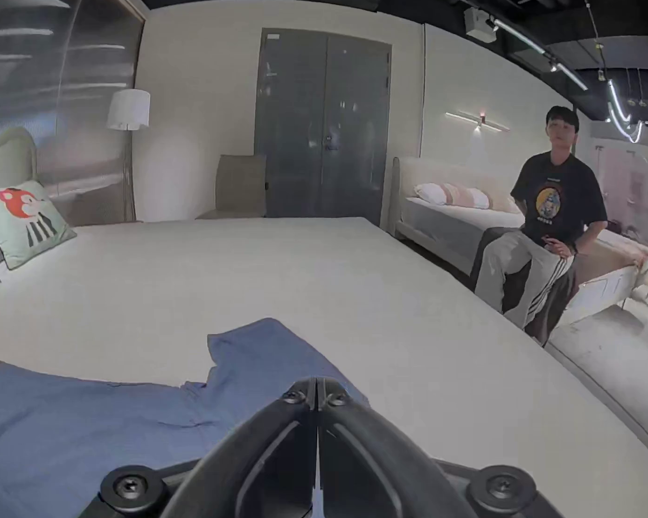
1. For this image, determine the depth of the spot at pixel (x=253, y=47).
Approximately 83.8 inches.
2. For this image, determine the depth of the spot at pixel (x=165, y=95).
Approximately 82.9 inches.
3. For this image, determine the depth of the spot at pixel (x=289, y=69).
Approximately 90.3 inches.
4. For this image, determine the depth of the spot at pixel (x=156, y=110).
Approximately 84.1 inches.
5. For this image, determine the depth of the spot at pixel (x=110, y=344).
Approximately 12.6 inches.
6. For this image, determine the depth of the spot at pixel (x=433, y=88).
Approximately 101.8 inches.
